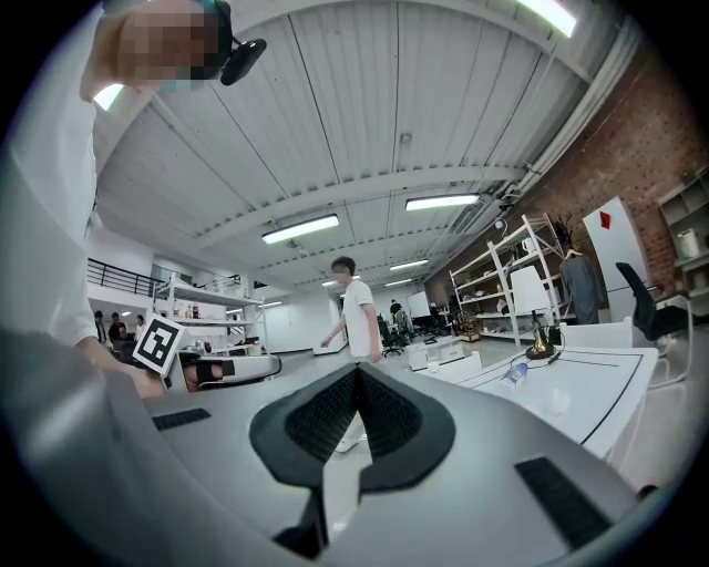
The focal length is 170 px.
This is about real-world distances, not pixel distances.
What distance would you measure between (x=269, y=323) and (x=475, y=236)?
6.919m

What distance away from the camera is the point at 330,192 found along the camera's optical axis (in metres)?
2.043

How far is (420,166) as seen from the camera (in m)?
1.929

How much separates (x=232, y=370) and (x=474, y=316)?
188.86 inches

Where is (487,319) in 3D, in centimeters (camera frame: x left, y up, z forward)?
(-320.2, -92.2, 345.6)

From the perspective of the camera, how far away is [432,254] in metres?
5.250

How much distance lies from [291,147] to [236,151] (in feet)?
1.918

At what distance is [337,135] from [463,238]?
4.473 metres

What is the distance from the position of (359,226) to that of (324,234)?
72.1 centimetres

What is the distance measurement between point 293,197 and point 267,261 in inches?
89.09

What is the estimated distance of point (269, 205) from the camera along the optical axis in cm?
208.7

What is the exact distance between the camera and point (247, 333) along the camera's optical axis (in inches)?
124.52

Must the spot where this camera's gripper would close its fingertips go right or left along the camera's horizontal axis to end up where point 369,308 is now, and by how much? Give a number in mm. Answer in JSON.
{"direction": "right", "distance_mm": 97}

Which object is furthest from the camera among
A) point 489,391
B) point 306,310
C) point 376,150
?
point 306,310

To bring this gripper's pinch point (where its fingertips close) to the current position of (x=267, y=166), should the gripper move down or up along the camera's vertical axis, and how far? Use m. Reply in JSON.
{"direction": "up", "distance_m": 1.358}

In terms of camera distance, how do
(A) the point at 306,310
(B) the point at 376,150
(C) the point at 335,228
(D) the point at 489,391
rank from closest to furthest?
1. (D) the point at 489,391
2. (B) the point at 376,150
3. (C) the point at 335,228
4. (A) the point at 306,310

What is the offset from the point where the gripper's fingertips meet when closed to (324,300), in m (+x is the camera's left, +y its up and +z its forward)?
(1.108, -0.556, 5.273)

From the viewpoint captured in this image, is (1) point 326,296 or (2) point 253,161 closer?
(2) point 253,161

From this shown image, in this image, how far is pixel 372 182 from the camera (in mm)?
2013

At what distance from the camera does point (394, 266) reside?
16.645ft

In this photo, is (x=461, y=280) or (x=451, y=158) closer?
(x=451, y=158)

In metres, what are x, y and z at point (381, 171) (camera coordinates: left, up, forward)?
(-0.310, 1.462, 1.946)

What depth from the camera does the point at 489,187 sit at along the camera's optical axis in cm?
239.3

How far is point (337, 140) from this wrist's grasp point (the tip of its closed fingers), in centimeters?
204.6

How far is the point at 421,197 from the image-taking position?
6.940 feet

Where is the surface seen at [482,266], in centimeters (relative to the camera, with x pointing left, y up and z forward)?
(-328.8, 41.9, 380.9)
